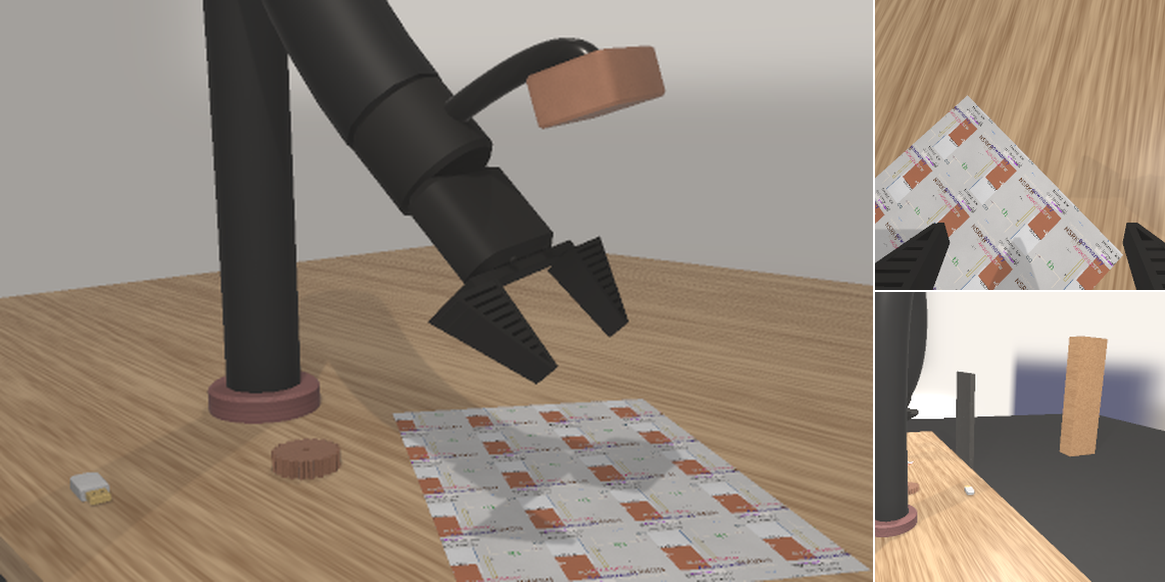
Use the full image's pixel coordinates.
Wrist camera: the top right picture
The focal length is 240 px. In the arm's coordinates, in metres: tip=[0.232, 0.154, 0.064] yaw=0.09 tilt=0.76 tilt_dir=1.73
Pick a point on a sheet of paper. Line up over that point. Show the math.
Sheet of paper: pixel (988, 264)
Going straight down, the gripper lands at: (1051, 216)
Error right in the picture ≈ -0.055 m
Error up in the picture ≈ -0.038 m
Picture right, in the arm's axes = (cos(yaw), sin(yaw)) = (cos(0.09), sin(0.09)) = (0.996, 0.090)
Picture up, in the arm's axes = (-sin(yaw), cos(yaw)) = (-0.090, 0.996)
Move = error right * picture right + error up * picture up = -0.055 * (0.996, 0.090) + (-0.038) * (-0.090, 0.996) = (-0.051, -0.043) m
Target = tip + move = (0.232, 0.154) + (-0.051, -0.043) = (0.181, 0.111) m
Length of the move = sqrt((-0.051)^2 + (-0.043)^2) = 0.067 m
Already lined up (within 0.02 m)? 0.067 >= 0.02, so no
